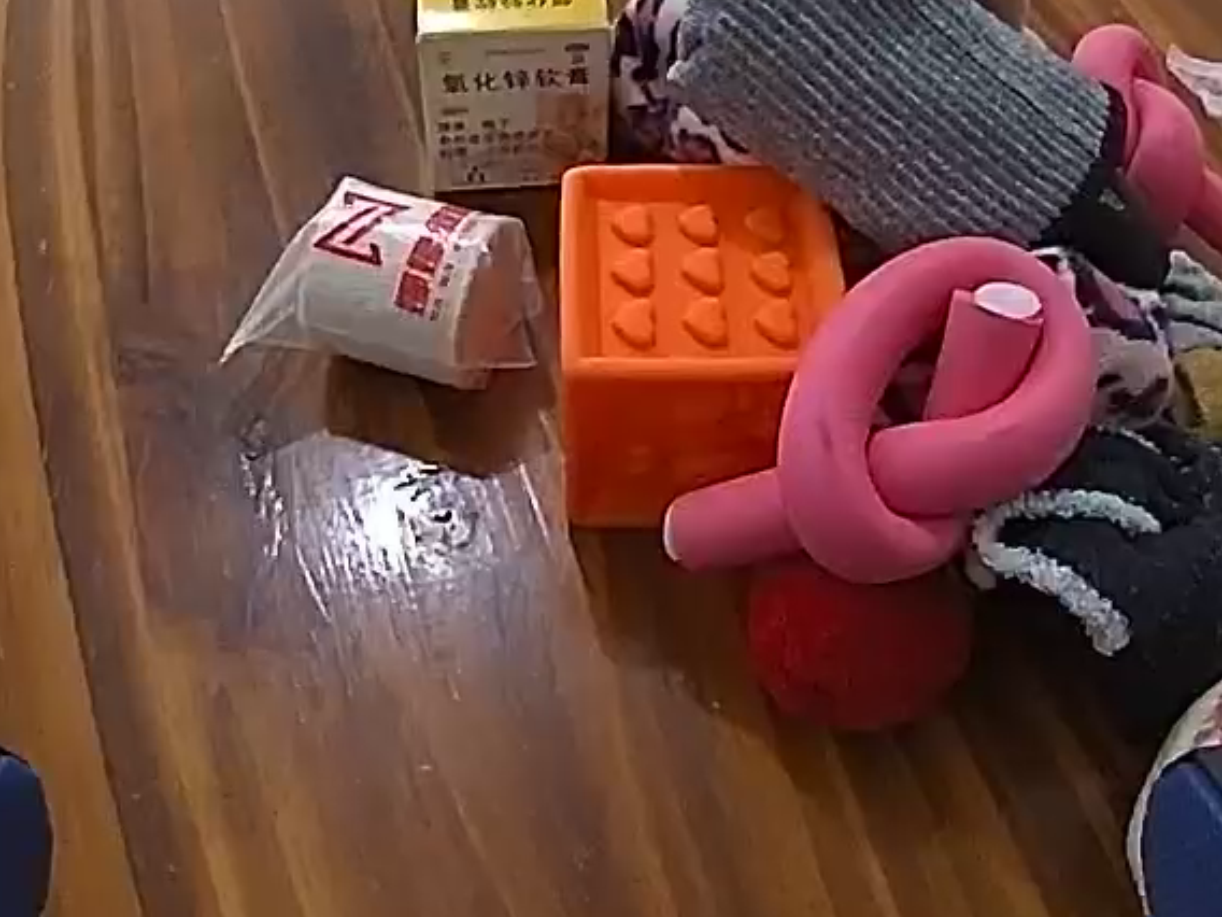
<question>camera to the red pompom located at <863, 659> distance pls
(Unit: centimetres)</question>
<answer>about 21.4 cm</answer>
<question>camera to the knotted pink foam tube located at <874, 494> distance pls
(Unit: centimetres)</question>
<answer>about 20.4 cm</answer>
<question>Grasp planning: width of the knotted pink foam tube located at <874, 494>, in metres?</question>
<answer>about 0.037 m</answer>
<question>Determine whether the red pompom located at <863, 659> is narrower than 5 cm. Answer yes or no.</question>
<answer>yes</answer>
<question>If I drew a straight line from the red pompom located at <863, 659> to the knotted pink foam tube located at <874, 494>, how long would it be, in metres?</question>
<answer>about 0.030 m</answer>
